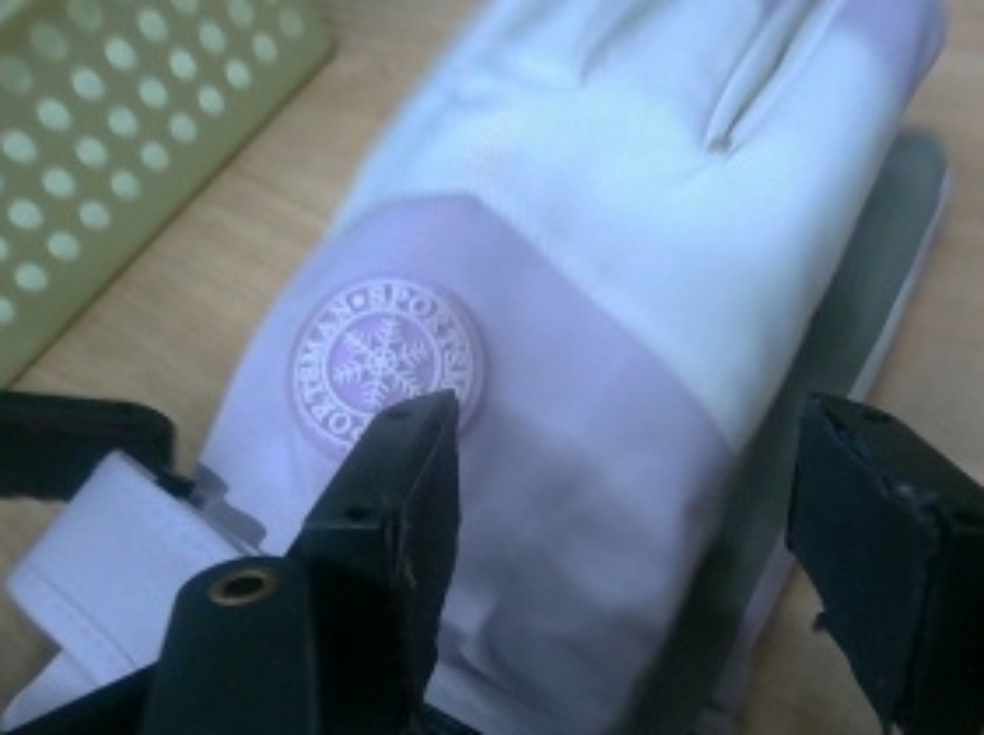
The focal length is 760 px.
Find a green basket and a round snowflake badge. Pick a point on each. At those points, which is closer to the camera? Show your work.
Green basket: at (5, 159), depth ~ 23.7 cm
Round snowflake badge: at (386, 365), depth ~ 9.9 cm
Compare the depths: 9.9 < 23.7
Closer to the camera: round snowflake badge
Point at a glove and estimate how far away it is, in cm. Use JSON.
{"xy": [600, 225], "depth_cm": 10.5}
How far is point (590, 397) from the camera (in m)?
0.10
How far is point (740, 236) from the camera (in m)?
0.10
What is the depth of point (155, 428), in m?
0.17
